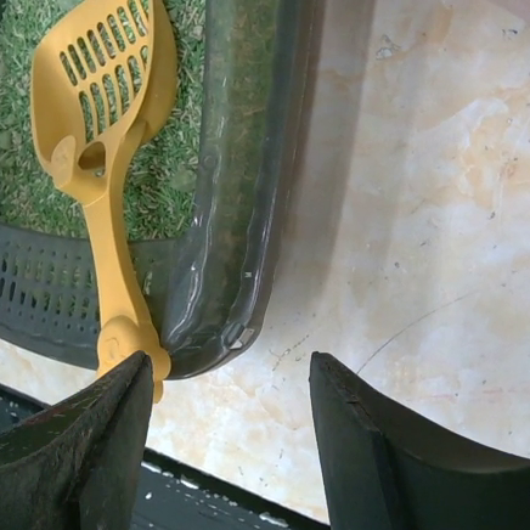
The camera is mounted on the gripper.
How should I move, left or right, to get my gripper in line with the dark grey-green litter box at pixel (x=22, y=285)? left
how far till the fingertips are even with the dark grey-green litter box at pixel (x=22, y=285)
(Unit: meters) 0.104 meters
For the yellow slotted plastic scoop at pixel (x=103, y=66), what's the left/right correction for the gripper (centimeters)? 8.3 centimeters left
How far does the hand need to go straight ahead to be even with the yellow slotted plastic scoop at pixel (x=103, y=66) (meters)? 0.215 meters
